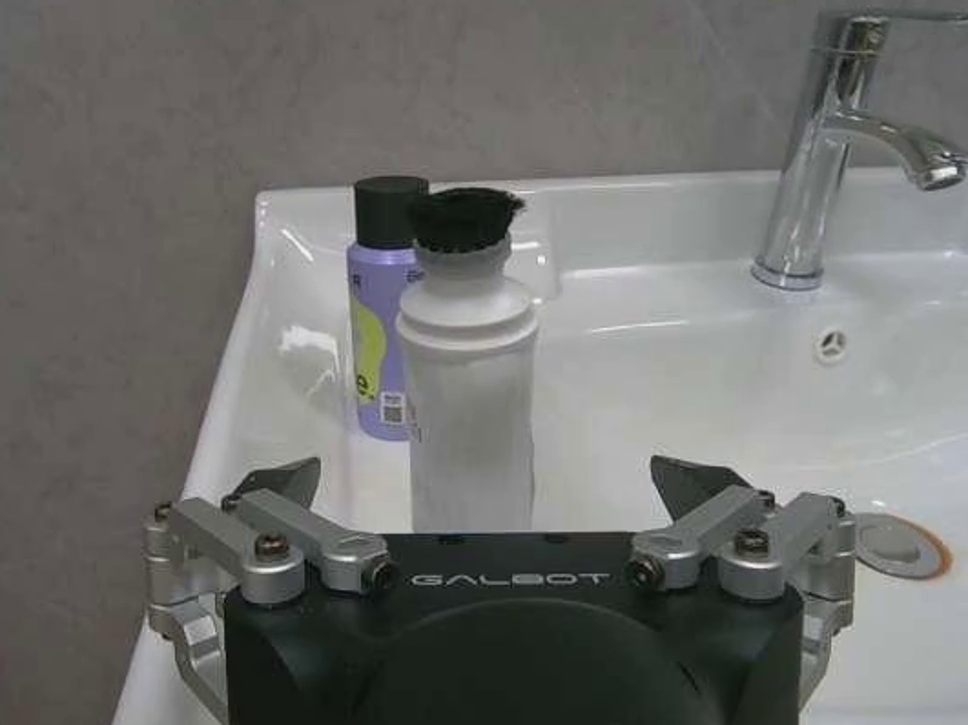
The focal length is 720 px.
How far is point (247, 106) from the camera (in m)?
0.500
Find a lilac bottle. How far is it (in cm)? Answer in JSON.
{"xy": [381, 312], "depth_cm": 32.0}
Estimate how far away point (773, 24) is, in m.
0.537
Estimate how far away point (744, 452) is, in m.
0.505
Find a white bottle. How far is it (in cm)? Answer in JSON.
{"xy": [469, 361], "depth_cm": 19.1}
